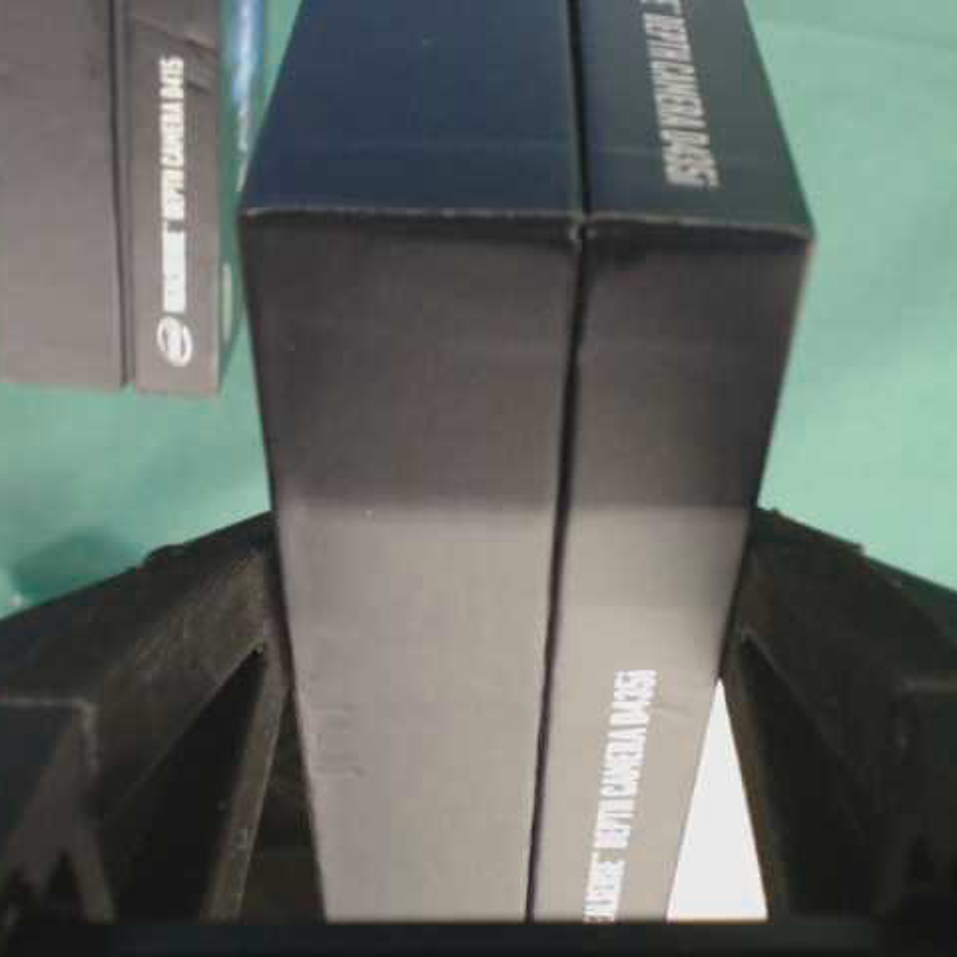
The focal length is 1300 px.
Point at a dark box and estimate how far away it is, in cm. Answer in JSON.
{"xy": [529, 230], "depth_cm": 10.5}
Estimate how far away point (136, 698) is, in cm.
10.8
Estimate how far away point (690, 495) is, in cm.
12.9
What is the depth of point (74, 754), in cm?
9.6
